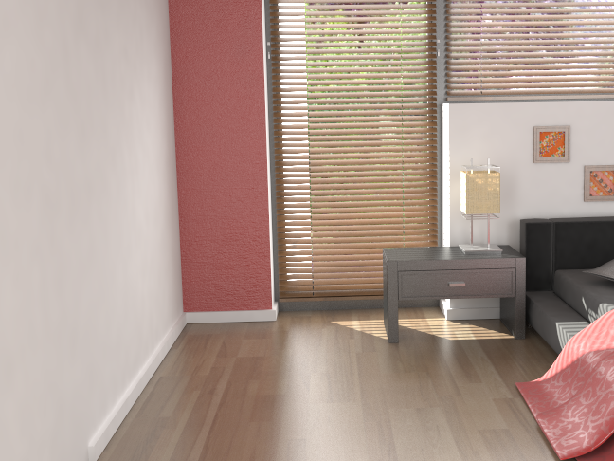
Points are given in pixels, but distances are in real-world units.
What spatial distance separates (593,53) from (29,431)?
3.70m

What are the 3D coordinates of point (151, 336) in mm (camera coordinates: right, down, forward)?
(-719, 489, 3968)

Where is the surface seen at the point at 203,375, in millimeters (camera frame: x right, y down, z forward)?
(-468, 655, 3866)

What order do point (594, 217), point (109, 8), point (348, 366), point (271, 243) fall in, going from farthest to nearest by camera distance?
point (271, 243), point (594, 217), point (348, 366), point (109, 8)

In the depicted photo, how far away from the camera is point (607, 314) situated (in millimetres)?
3460

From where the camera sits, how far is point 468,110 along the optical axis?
4.51 meters

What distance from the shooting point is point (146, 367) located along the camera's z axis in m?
3.81

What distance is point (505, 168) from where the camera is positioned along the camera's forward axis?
4554 millimetres

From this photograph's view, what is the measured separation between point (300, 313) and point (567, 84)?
204 cm

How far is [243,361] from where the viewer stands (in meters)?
4.04

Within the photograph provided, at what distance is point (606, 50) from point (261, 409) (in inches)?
116

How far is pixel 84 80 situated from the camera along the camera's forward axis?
9.83 ft

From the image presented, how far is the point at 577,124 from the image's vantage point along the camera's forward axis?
451cm

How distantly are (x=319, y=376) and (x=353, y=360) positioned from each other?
0.26m

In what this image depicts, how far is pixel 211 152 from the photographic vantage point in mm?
4681

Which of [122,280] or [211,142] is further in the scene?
[211,142]

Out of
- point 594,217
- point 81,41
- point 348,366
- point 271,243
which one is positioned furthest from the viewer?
point 271,243

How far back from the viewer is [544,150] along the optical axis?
453 centimetres

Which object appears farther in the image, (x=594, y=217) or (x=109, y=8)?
(x=594, y=217)

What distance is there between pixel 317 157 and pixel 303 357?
128 cm

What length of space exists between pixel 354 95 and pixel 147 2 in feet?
4.28

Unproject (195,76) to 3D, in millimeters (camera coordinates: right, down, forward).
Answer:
(-603, -838, 4624)

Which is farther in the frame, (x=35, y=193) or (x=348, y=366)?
(x=348, y=366)
